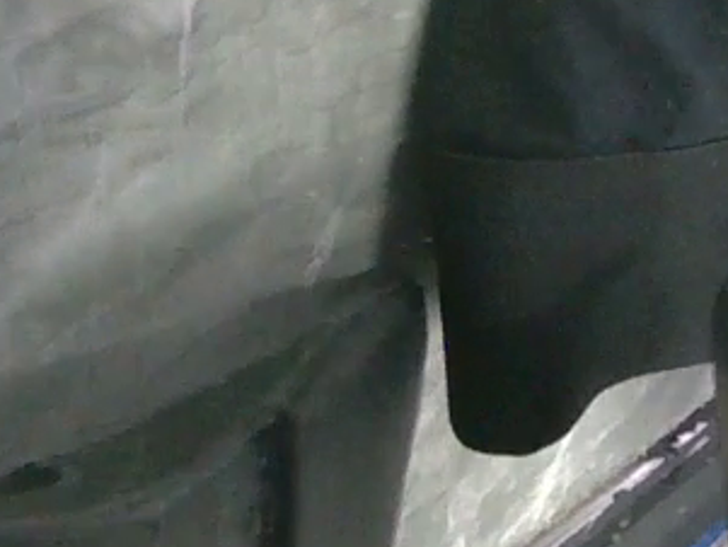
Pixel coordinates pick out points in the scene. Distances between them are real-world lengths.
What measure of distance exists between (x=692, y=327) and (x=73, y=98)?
4.55 inches

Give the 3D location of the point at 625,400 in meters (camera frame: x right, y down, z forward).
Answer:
(0.058, 0.029, 0.230)

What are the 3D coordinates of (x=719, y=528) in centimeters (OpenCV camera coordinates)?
(11.1, 8.1, 32.1)

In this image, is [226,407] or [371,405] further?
[371,405]

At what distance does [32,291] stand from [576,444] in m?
0.139

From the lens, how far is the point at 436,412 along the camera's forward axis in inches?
7.04

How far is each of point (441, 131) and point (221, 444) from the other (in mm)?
64

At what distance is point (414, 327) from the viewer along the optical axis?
146 mm

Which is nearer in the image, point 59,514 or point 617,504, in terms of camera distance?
point 59,514

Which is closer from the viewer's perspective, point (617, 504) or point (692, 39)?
point (692, 39)

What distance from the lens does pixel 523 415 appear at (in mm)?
167

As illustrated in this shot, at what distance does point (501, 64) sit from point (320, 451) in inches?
2.37

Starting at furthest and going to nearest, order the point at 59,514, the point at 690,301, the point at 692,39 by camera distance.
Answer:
the point at 690,301 → the point at 692,39 → the point at 59,514

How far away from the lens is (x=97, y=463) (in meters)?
0.088

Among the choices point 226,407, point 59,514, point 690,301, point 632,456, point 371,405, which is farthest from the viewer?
point 632,456

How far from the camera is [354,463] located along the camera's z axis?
116 mm

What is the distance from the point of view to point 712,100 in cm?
15.7

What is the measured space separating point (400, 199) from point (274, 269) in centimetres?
2.1

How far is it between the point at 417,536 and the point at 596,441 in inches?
2.15

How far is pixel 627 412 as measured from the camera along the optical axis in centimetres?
23.5

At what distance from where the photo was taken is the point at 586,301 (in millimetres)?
161

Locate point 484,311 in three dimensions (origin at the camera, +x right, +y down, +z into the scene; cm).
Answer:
(1.8, 0.6, 15.5)

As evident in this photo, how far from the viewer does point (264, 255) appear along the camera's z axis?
0.134 meters
